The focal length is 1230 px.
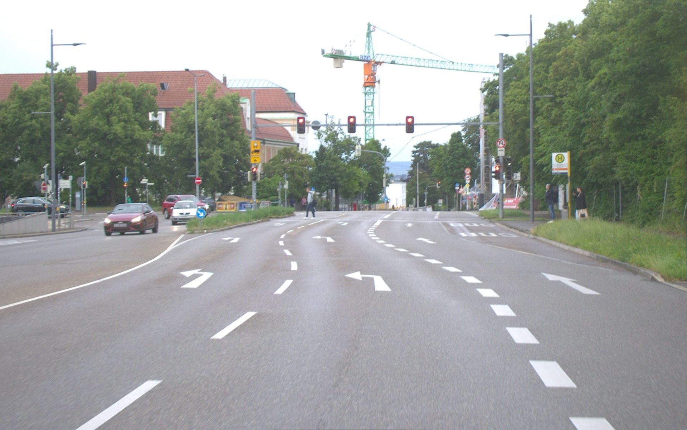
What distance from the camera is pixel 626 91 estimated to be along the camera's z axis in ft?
177

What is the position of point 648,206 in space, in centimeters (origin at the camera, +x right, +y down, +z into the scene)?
(1334, -17, 5314)

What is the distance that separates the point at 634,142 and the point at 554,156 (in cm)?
1734

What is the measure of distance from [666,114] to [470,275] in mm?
31163

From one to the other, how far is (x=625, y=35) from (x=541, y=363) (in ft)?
142

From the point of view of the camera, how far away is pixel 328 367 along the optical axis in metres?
11.2

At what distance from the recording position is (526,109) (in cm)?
7511

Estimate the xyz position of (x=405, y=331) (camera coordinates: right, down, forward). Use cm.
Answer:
(77, 142, 1450)

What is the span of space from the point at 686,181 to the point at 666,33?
816cm

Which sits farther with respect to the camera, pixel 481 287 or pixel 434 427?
pixel 481 287

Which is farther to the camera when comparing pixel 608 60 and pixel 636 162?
pixel 608 60

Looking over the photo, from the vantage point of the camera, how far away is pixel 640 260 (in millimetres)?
25912

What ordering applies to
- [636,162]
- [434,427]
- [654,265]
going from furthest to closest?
[636,162]
[654,265]
[434,427]

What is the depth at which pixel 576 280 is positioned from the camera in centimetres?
2314

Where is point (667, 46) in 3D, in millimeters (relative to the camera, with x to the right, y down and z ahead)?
(14376, -7179, 53998)

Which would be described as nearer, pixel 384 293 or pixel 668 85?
pixel 384 293

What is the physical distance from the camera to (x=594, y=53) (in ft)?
209

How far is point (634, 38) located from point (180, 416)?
4574 cm

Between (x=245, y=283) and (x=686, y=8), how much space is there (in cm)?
3087

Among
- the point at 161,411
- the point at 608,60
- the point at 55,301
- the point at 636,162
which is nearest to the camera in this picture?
the point at 161,411

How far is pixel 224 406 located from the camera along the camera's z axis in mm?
9103

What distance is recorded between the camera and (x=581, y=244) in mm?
35162

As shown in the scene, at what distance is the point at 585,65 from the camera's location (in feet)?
225
